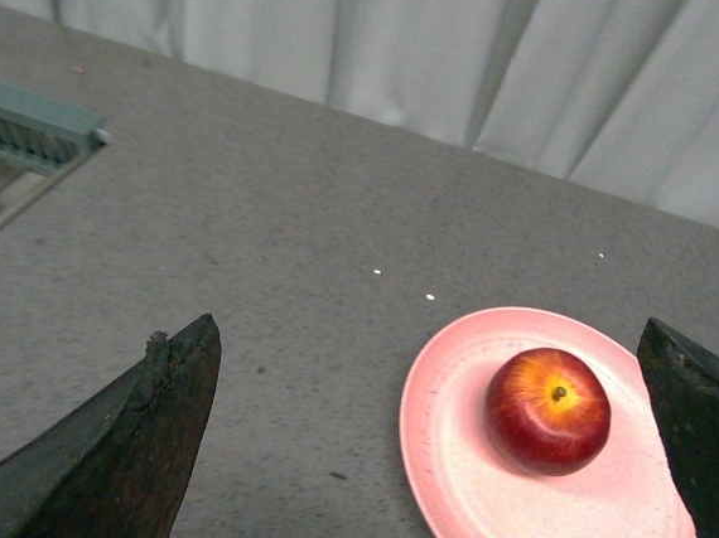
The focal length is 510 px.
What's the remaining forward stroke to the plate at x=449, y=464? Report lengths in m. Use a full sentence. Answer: For the fingertips to be even with the plate at x=449, y=464, the arm must advance 0.143m.
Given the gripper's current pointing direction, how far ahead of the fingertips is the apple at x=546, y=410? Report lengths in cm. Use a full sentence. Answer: Looking down the gripper's axis, the fingertips are behind the apple at x=546, y=410 by 13.9cm.
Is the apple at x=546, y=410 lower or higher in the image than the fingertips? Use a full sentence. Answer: The apple at x=546, y=410 is lower in the image.
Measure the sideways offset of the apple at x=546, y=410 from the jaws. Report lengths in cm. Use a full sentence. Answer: The lateral shift required before the jaws line up with the apple at x=546, y=410 is 9.4cm to the right.
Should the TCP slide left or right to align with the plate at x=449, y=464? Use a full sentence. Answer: With respect to the fingers, the plate at x=449, y=464 is located on the right.
